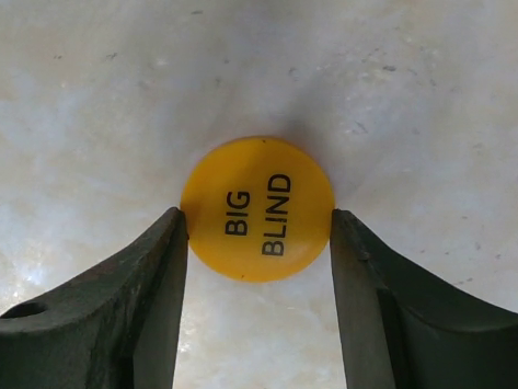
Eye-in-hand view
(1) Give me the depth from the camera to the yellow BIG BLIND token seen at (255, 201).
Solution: around 0.14 m
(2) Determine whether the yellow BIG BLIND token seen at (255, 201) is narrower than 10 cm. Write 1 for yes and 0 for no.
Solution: 1
